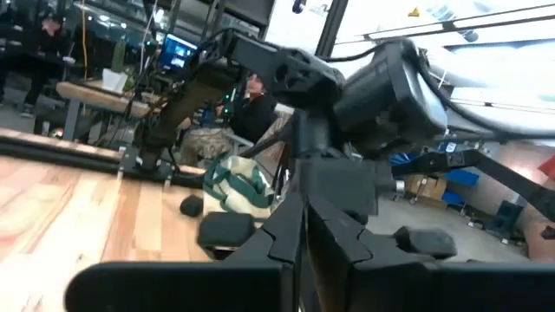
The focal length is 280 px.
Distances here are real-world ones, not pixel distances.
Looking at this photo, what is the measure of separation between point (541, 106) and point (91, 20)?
590.8cm

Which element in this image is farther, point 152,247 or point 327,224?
point 152,247

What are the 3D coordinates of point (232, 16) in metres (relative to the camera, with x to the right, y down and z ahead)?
(-0.590, -1.804, 3.539)

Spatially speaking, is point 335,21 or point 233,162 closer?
point 233,162

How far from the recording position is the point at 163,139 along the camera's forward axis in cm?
66.3

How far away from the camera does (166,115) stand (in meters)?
0.599

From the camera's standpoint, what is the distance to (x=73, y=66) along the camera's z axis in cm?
321.6

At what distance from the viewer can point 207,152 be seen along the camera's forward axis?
75.14 inches

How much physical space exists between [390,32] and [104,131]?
2972 mm

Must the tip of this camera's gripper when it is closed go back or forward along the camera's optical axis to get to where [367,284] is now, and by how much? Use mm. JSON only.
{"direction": "back", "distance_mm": 60}

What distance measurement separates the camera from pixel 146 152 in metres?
0.672

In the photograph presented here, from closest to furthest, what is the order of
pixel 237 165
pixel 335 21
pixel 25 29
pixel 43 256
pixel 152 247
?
pixel 43 256 → pixel 152 247 → pixel 237 165 → pixel 335 21 → pixel 25 29

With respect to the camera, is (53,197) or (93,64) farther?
(93,64)

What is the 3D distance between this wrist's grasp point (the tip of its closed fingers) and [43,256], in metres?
0.400

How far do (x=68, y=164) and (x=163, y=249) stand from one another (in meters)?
0.351

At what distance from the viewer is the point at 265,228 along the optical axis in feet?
0.246

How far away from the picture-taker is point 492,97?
4137mm

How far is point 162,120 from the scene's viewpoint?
621 millimetres

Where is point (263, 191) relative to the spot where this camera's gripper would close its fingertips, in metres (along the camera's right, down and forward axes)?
(-0.036, 0.034, 0.332)

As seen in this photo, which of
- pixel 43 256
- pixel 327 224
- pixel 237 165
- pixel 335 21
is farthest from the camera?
pixel 335 21

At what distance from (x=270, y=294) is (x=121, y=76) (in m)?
2.084

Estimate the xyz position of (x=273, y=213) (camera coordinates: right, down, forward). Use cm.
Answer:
(-0.2, 1.7, 8.5)

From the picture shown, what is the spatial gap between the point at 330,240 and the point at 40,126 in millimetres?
2611

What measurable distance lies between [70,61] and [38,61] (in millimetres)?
288

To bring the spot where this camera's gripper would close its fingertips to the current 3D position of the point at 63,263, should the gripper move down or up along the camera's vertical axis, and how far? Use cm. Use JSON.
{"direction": "down", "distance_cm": 11.2}

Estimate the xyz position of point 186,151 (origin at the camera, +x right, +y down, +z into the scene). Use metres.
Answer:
(-0.638, -0.050, 1.935)

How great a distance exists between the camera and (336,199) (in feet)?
0.668
